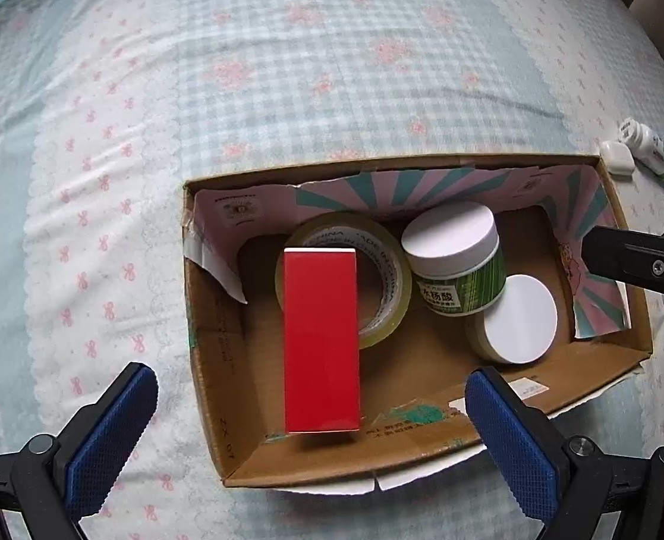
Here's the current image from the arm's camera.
Prompt: Say the depth of the red box at (322, 339).
Response: Around 19.7 cm

Prompt: In the actual world, the point at (131, 292) is how far from the white earbud case at (616, 156)?
Response: Around 54.0 cm

Prompt: I'm trying to figure out how much farther back the white earbud case at (616, 156) is than the white lid at (455, 262). Any idea?
Response: Around 10.6 cm

Prompt: How far away from the viewer does the point at (543, 326) sit?
Response: Around 25.0 cm

